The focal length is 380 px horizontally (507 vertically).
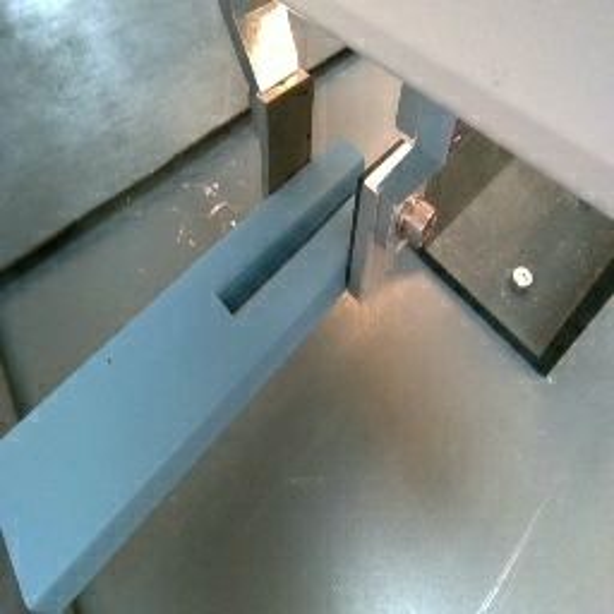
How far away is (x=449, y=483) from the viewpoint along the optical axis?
16.4cm

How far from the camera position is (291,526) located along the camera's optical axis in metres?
0.157

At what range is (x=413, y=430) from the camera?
17.5cm

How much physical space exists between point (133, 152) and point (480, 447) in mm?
237

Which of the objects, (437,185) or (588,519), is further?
(437,185)

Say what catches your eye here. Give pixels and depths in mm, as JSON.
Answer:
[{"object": "bar", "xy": [217, 360], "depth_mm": 120}]

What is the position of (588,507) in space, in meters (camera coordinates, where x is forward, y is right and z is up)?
(0.158, 0.123, -0.063)

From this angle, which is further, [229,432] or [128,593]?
[229,432]

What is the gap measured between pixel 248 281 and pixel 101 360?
52mm

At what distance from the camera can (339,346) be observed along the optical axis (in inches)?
7.68

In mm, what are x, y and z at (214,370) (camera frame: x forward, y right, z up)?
(119, -27, -15)

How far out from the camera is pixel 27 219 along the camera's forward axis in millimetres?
216

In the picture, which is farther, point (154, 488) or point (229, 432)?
point (229, 432)

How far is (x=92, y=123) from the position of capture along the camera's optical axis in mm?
229

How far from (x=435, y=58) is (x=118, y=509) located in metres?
0.107

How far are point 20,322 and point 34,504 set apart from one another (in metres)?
0.141

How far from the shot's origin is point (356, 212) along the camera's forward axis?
4.85 inches

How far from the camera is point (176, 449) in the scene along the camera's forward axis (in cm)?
10.7
